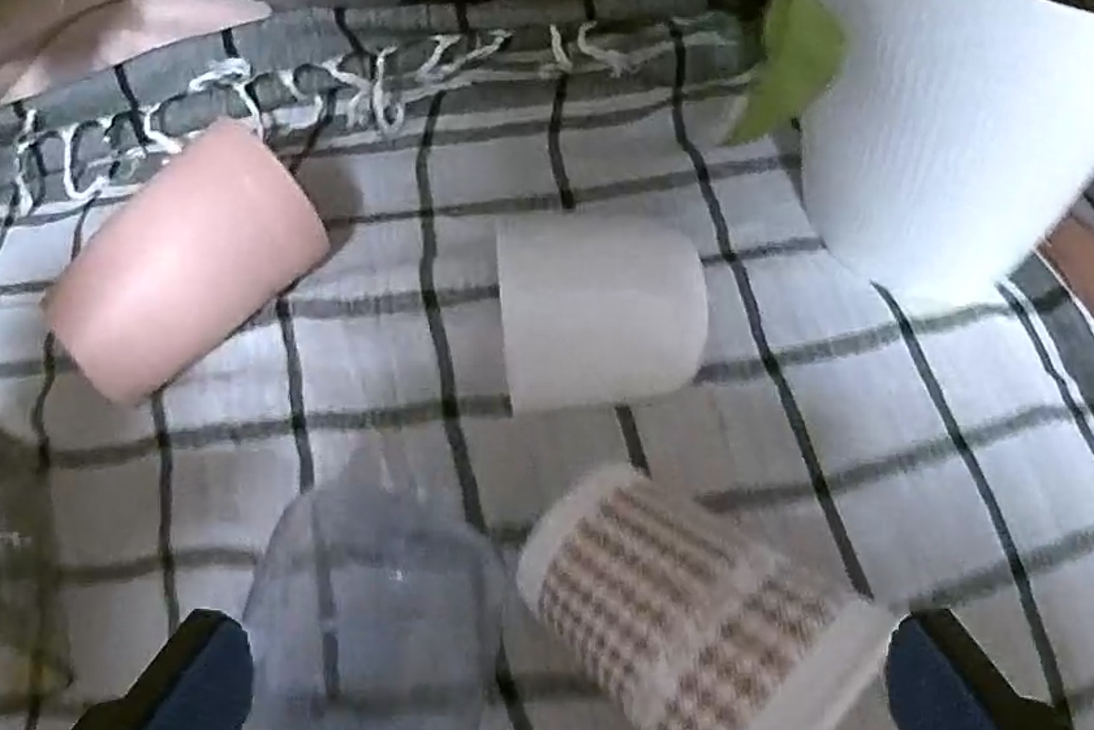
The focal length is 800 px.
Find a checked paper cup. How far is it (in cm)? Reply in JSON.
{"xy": [700, 642], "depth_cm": 18.3}
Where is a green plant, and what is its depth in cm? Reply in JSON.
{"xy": [960, 133], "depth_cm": 23.4}
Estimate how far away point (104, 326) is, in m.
0.26
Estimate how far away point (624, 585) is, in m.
0.20
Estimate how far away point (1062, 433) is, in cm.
27.4
